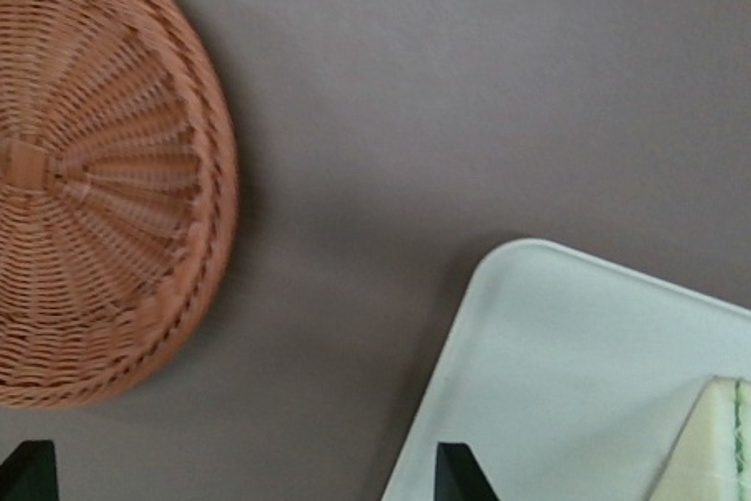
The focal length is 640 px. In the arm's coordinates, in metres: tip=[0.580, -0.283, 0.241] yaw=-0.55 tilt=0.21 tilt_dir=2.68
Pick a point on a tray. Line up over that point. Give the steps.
Tray: pixel (576, 364)
Spot straight below the gripper: (357, 259)
Error right in the image ≈ 0.130 m
Error up in the image ≈ -0.059 m
Image right, in the arm's axes = (cos(yaw), sin(yaw)) = (cos(-0.55), sin(-0.55)) = (0.853, -0.523)
Image up, in the arm's axes = (-sin(yaw), cos(yaw)) = (0.523, 0.853)
Move = error right · image right + error up · image up = 0.130 · (0.853, -0.523) + (-0.059) · (0.523, 0.853) = (0.080, -0.118) m
Target = tip + move = (0.580, -0.283) + (0.080, -0.118) = (0.660, -0.401) m
Distance to move = √(0.080² + (-0.118)²) = 0.143 m
Lined up before moving (within 0.02 m)? 0.143 ≥ 0.02, so no
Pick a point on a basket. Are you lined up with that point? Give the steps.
Basket: pixel (14, 146)
Spot straight below the gripper: (357, 259)
Error right in the image ≈ -0.217 m
Error up in the image ≈ 0.070 m
Image right, in the arm's axes = (cos(yaw), sin(yaw)) = (cos(-0.55), sin(-0.55)) = (0.853, -0.523)
Image up, in the arm's axes = (-sin(yaw), cos(yaw)) = (0.523, 0.853)
Move = error right · image right + error up · image up = -0.217 · (0.853, -0.523) + 0.070 · (0.523, 0.853) = (-0.148, 0.173) m
Target = tip + move = (0.580, -0.283) + (-0.148, 0.173) = (0.432, -0.110) m
Distance to move = √((-0.148)² + 0.173²) = 0.228 m
Lined up (within 0.02 m)? 0.228 ≥ 0.02, so no
